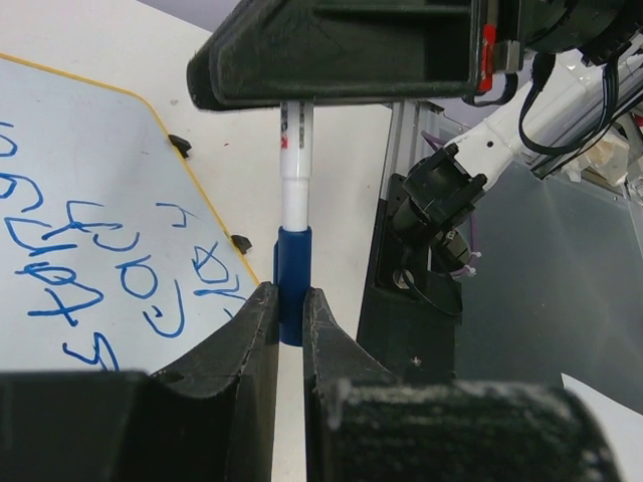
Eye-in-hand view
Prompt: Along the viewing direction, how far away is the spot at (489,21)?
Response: Around 13.7 centimetres

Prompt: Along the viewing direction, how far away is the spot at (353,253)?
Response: Around 57.1 centimetres

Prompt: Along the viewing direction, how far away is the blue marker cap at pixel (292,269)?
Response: Around 13.7 centimetres

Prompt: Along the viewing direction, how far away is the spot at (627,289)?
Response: Around 72.7 centimetres

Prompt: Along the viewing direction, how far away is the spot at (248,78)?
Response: Around 10.9 centimetres

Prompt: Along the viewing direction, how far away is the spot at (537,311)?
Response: Around 62.9 centimetres

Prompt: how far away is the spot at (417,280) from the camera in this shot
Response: Around 57.4 centimetres

